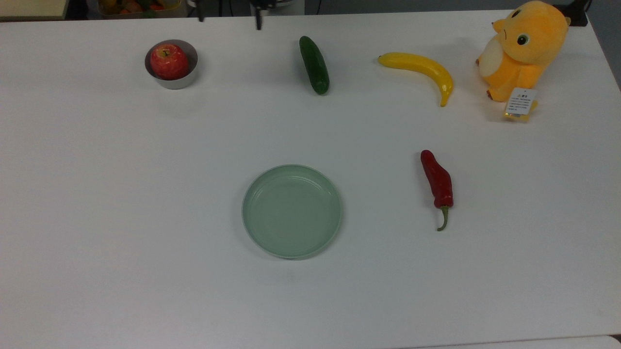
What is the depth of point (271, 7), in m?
0.643
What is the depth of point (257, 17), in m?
0.662
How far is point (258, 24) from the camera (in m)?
0.674
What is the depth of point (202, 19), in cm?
68.5
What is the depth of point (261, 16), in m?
0.665
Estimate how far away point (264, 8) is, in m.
0.653
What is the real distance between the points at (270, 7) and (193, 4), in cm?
12.3
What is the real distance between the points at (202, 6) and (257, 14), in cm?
9.3
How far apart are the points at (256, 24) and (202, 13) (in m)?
0.089
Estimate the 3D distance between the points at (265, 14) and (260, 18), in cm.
1.0
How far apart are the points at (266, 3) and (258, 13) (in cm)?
2.1
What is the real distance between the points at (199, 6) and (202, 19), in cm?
2.6
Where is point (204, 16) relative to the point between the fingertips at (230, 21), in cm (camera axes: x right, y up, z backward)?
-4.2, 0.8, 0.1
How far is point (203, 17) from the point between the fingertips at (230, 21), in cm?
4.4
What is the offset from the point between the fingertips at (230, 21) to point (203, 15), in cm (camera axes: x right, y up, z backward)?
-4.3, 0.8, 0.5
